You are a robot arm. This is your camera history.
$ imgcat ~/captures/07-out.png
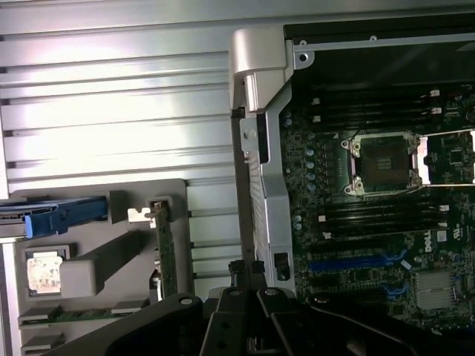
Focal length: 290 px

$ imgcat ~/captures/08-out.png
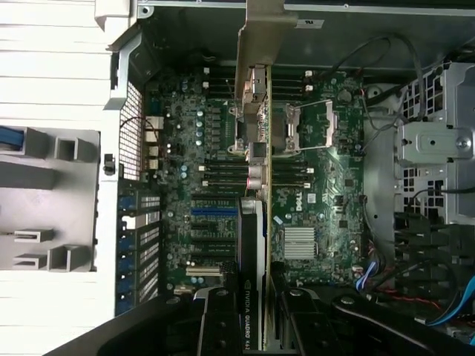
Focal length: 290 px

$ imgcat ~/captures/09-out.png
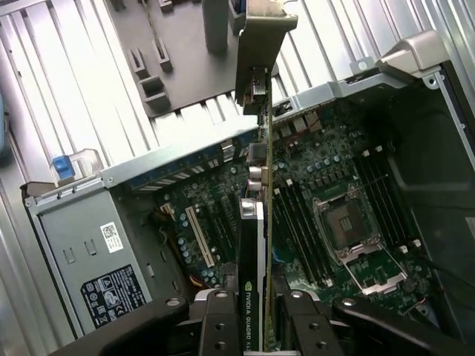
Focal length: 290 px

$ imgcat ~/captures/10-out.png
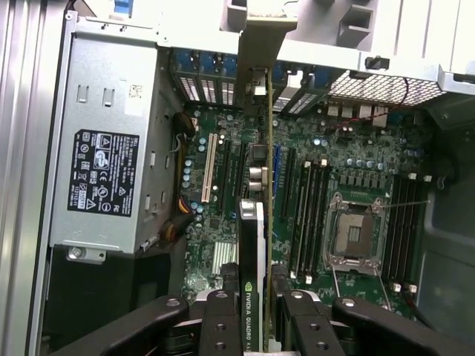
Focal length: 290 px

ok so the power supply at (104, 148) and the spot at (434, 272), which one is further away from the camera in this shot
spot at (434, 272)
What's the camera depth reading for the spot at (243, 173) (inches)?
14.7
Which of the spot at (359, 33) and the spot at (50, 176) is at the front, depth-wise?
spot at (50, 176)
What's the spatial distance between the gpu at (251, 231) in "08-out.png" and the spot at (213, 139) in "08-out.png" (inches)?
11.2
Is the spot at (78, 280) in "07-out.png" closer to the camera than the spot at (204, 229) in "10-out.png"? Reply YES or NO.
YES
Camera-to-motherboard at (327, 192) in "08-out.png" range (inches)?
16.4
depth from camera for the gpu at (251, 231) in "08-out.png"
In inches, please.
5.6
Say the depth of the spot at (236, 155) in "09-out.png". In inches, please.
15.1
